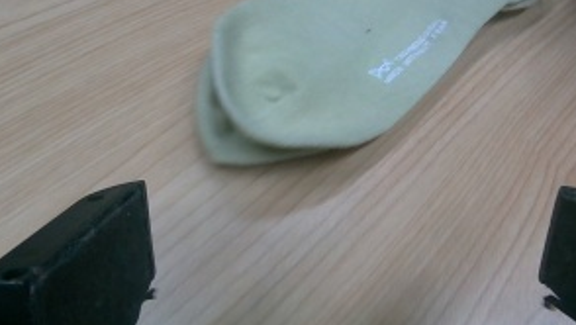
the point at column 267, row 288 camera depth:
12.9 cm
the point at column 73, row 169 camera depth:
15.0 cm
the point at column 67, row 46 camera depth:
18.2 cm
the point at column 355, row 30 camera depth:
18.8 cm
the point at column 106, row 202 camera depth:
8.2 cm
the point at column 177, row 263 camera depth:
13.2 cm
